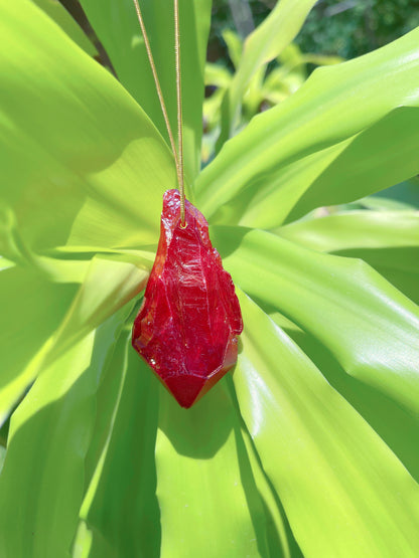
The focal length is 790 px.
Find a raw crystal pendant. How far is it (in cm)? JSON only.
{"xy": [186, 309], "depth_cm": 19.8}
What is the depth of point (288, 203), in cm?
22.8
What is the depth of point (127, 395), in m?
0.217
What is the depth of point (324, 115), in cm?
21.5
